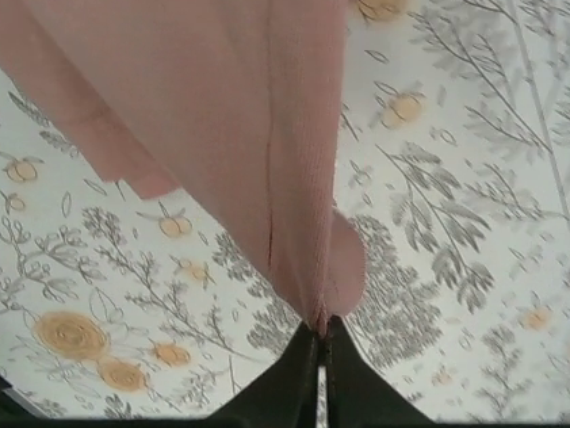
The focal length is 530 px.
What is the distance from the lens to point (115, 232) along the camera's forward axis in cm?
26.0

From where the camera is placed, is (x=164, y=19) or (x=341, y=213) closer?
(x=164, y=19)

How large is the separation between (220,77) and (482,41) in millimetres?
98

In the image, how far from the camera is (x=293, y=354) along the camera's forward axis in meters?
0.109

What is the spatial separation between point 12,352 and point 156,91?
213 millimetres

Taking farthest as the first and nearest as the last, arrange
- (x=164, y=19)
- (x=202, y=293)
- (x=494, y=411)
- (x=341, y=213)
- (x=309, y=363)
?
(x=494, y=411), (x=202, y=293), (x=341, y=213), (x=164, y=19), (x=309, y=363)

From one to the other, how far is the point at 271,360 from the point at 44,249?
0.135 metres

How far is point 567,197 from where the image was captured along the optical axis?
230mm

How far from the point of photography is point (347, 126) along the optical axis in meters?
0.220

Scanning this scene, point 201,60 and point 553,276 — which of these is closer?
point 201,60

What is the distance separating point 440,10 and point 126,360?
0.250 metres

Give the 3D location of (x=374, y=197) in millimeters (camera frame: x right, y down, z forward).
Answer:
(40, -7, 238)

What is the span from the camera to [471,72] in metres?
0.203

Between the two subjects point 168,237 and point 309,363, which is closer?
point 309,363

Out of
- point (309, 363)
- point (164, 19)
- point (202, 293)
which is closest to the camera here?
point (309, 363)

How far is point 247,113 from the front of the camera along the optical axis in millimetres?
183

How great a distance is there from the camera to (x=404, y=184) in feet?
0.766

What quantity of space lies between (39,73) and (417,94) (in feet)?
0.465

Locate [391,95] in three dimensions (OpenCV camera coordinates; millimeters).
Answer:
(42, -46, 211)

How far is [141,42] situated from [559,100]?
0.515 ft

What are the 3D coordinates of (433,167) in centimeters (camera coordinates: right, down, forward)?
(6.4, -2.0, 22.7)

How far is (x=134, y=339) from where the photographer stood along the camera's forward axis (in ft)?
0.992

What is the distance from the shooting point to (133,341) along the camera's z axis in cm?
30.4
